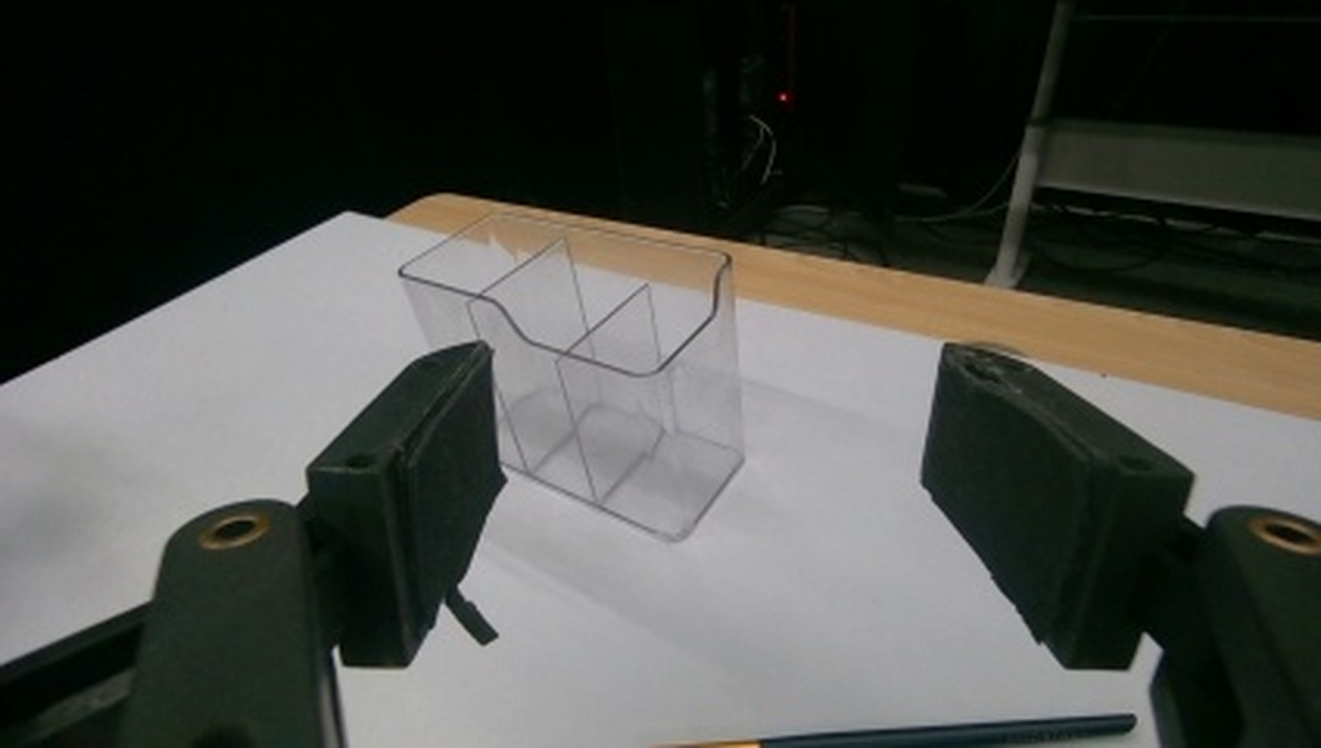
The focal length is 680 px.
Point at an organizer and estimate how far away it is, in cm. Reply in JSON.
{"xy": [662, 431], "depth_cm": 23.7}
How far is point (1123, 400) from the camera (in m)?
0.305
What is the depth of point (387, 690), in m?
0.241
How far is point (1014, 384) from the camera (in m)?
0.086
